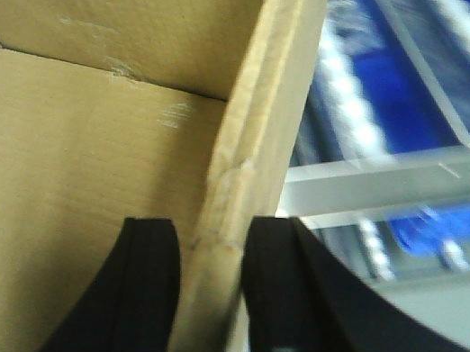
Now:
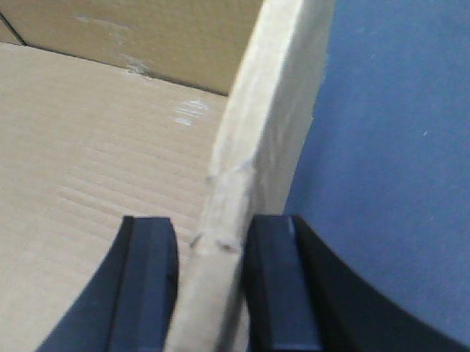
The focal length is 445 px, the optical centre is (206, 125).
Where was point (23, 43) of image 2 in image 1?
[2, 46]
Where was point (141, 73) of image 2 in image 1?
[127, 76]
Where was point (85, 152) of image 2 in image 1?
[73, 159]
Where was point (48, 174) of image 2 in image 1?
[35, 183]
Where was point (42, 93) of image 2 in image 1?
[25, 98]
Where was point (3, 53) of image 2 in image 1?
out of view
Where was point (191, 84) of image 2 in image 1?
[181, 87]
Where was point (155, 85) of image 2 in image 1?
[144, 89]
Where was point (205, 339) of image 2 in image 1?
moved
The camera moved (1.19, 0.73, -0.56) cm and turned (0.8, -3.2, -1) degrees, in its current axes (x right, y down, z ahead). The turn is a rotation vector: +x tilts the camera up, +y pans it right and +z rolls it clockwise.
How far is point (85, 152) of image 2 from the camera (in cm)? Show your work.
Same point in image 1: (73, 159)
Lens distortion: small
Corrected for the turn = (73, 159) rotated by (-0.8, 3.2, 1) degrees = (99, 163)
Shift in x = 99 - 85 = 14 px
Pixels from centre = 99 - 206 = -107 px
Depth = (focal length * move right - pixels from centre * move ahead) / shift = (445 * 1.19 - (-107) * (-0.56)) / 14 = (529.55 - 59.92) / 14 = 469.63 / 14 = 33.5 cm
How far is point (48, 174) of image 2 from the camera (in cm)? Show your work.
Same point in image 1: (35, 183)
Lens distortion: small
Corrected for the turn = (35, 183) rotated by (-0.8, 3.2, 1) degrees = (62, 185)
Shift in x = 62 - 48 = 14 px
Pixels from centre = 62 - 206 = -144 px
Depth = (focal length * move right - pixels from centre * move ahead) / shift = (445 * 1.19 - (-144) * (-0.56)) / 14 = (529.55 - 80.64) / 14 = 448.91 / 14 = 32.1 cm
